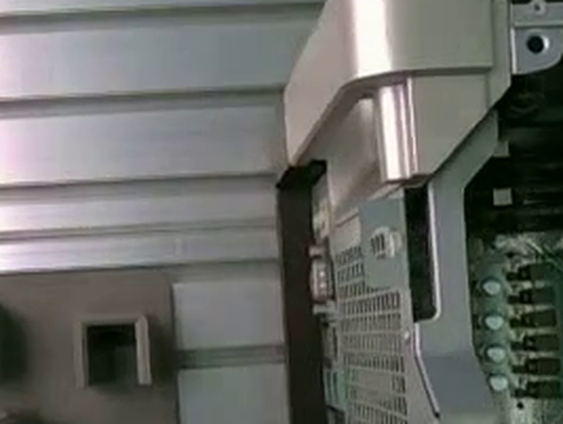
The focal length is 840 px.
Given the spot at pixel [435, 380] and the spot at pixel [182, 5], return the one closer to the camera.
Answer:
the spot at pixel [435, 380]
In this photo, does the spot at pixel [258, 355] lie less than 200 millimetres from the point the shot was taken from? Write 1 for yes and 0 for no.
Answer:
0
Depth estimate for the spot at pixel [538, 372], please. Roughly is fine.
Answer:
370 millimetres
